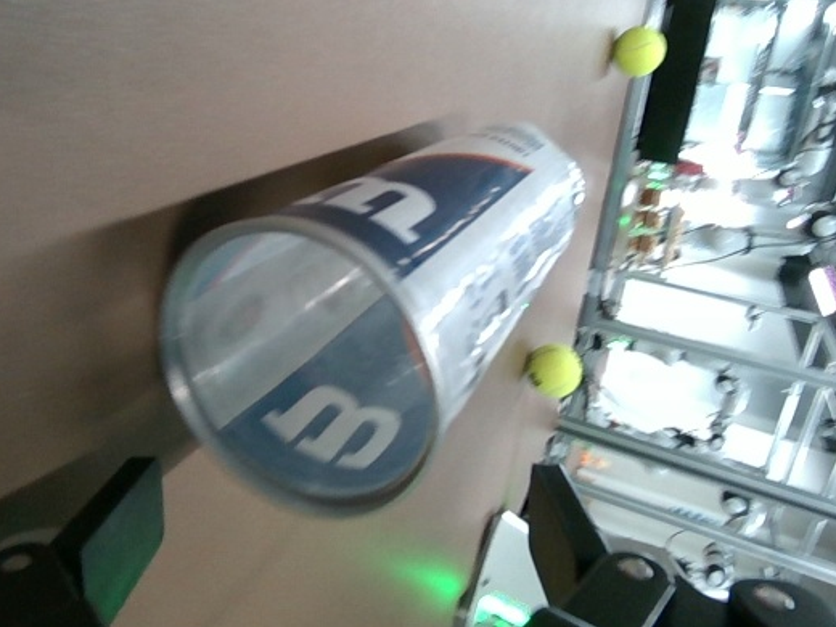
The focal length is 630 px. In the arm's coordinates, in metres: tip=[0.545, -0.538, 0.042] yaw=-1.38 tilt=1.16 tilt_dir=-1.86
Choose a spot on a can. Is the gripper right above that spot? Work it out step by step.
Can: pixel (336, 323)
Where the gripper would land: (205, 441)
Error right in the picture ≈ 0.039 m
Error up in the picture ≈ 0.024 m
Picture right, in the arm's axes = (cos(yaw), sin(yaw)) = (cos(-1.38), sin(-1.38)) = (0.190, -0.982)
Picture up, in the arm's axes = (-sin(yaw), cos(yaw)) = (0.982, 0.190)
Move = error right × picture right + error up × picture up = 0.039 × (0.190, -0.982) + 0.024 × (0.982, 0.190) = (0.031, -0.034) m
Target = tip + move = (0.545, -0.538) + (0.031, -0.034) = (0.576, -0.572) m
Distance to move = √(0.031² + (-0.034)²) = 0.046 m
Lined up (within 0.02 m)? 0.046 ≥ 0.02, so no
